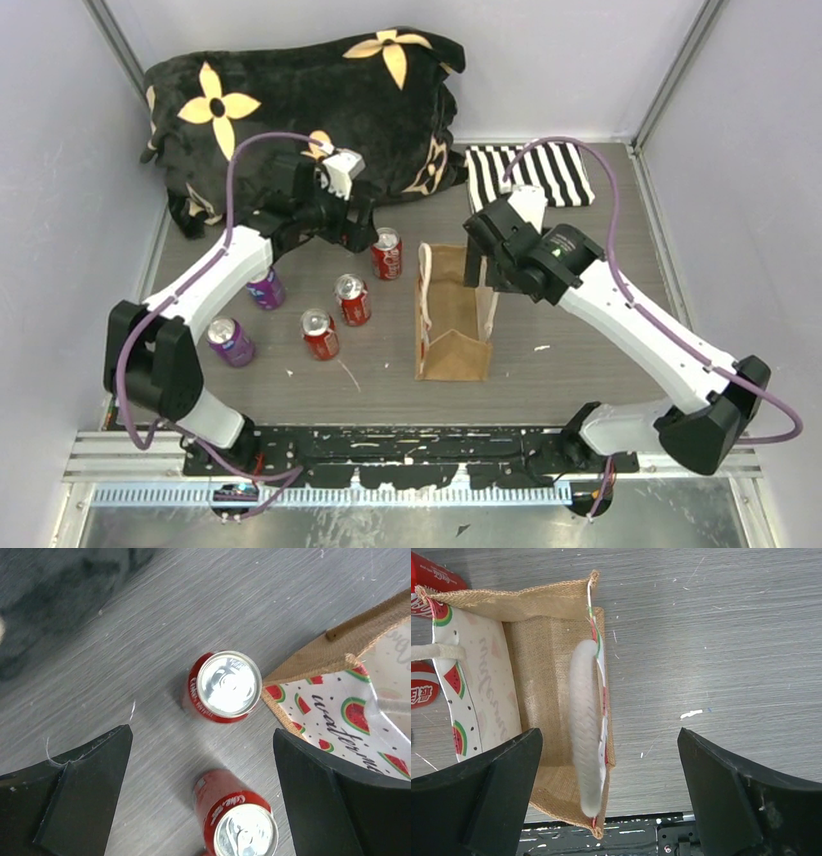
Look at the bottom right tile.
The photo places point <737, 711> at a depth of fourteen inches.
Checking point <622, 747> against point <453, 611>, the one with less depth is point <453, 611>.
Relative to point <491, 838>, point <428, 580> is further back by six inches.
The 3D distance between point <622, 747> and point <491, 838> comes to eleven inches.
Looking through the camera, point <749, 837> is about three inches away.
